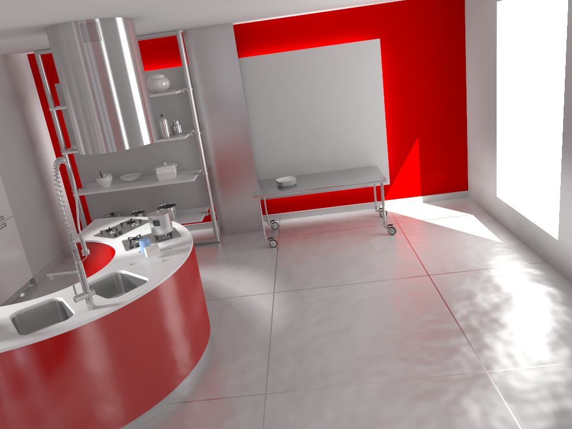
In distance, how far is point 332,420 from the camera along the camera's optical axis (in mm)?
3087

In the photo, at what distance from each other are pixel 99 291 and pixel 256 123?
3.34 m

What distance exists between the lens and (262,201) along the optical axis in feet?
22.5

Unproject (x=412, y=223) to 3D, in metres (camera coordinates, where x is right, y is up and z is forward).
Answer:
(1.56, -0.11, 6.10)

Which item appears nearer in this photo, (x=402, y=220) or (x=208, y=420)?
(x=208, y=420)

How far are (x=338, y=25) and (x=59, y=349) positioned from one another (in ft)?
16.2

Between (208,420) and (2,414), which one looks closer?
(2,414)

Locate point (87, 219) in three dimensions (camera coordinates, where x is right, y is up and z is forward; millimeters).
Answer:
(-2794, -67, 6969)

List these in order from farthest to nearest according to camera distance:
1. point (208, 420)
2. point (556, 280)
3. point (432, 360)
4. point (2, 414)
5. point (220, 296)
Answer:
point (220, 296)
point (556, 280)
point (432, 360)
point (208, 420)
point (2, 414)

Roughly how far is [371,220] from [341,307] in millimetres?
2216

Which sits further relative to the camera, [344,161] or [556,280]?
[344,161]

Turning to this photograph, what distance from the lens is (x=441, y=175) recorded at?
670 centimetres

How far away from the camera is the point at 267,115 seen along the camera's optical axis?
618 centimetres

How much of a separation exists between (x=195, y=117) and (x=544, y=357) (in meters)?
4.32

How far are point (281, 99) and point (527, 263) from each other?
3.33 m

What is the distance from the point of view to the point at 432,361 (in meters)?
3.51

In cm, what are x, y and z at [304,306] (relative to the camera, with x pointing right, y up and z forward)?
(17, -83, 450)

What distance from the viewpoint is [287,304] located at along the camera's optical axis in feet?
15.0

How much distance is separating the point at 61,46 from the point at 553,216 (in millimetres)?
4679

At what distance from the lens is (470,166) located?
656cm

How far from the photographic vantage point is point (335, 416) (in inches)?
122

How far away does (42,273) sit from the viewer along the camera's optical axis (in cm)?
599

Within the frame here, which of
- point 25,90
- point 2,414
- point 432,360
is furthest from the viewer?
point 25,90
